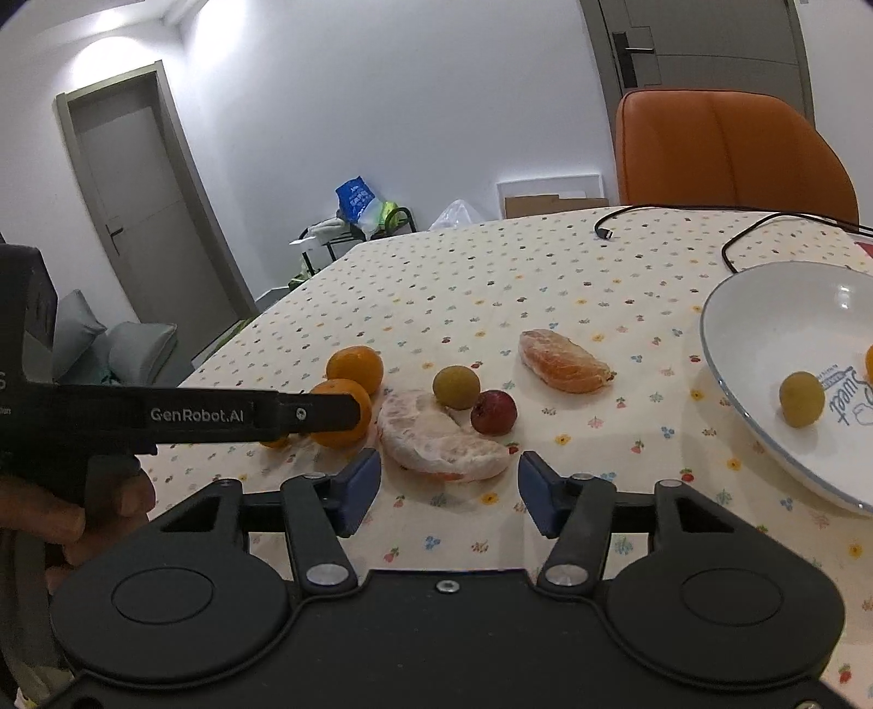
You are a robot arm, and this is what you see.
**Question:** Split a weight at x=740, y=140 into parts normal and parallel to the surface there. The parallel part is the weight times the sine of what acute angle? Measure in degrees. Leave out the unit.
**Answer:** 70

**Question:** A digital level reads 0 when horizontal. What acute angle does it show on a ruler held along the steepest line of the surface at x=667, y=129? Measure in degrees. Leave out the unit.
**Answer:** 62

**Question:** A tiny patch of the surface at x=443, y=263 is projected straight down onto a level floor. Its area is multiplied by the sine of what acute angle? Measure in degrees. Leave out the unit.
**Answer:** 90

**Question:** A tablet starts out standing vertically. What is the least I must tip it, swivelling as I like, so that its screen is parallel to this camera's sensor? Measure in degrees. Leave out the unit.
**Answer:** 32

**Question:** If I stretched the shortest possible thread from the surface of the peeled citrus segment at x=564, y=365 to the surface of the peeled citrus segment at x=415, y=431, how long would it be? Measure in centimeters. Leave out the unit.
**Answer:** 4.9

